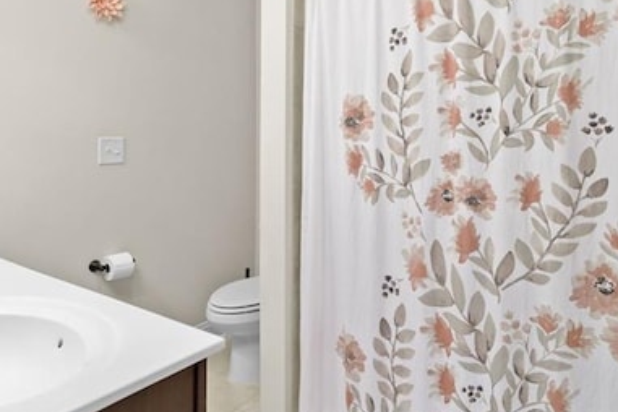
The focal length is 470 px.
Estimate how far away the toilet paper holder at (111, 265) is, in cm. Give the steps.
Edge pixels: (87, 266), (135, 262)
Actual size ≈ 21.8 cm
Size in the image = √((135 - 87)² + (266 - 262)²) = 48 px
Distance = focal length × actual size / size in the image = 470 × 21.8 / 48 = 213.5 cm
